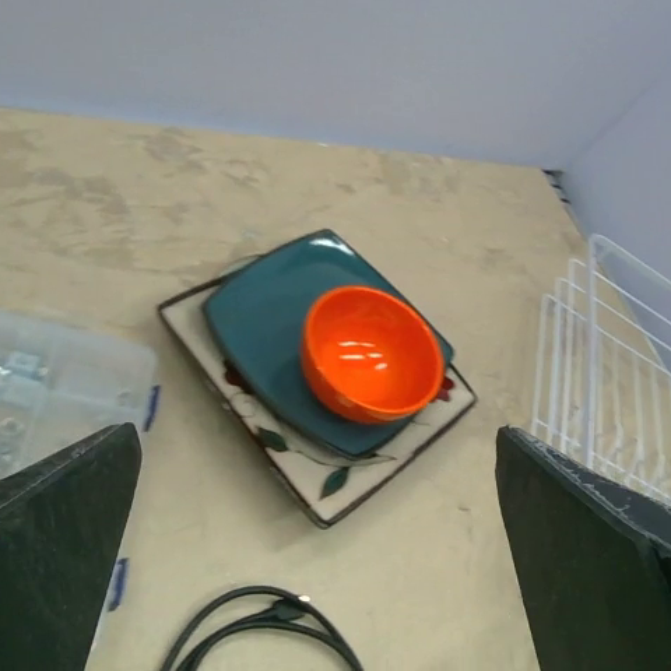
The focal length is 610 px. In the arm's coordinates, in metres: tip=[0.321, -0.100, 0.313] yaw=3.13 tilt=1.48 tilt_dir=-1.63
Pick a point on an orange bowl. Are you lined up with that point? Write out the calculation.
Orange bowl: pixel (369, 350)
Where the gripper would land if lowered straight down: (115, 638)
Error right in the picture ≈ 0.140 m
Error up in the picture ≈ 0.209 m
Picture right, in the arm's axes = (cos(yaw), sin(yaw)) = (cos(3.13), sin(3.13)) = (-1.000, 0.012)
Picture up, in the arm's axes = (-sin(yaw), cos(yaw)) = (-0.012, -1.000)
Move = error right · picture right + error up · picture up = 0.140 · (-1.000, 0.012) + 0.209 · (-0.012, -1.000) = (-0.143, -0.207) m
Target = tip + move = (0.321, -0.100) + (-0.143, -0.207) = (0.178, -0.307) m
Distance to move = √((-0.143)² + (-0.207)²) = 0.252 m
Lined up (within 0.02 m)? 0.252 ≥ 0.02, so no
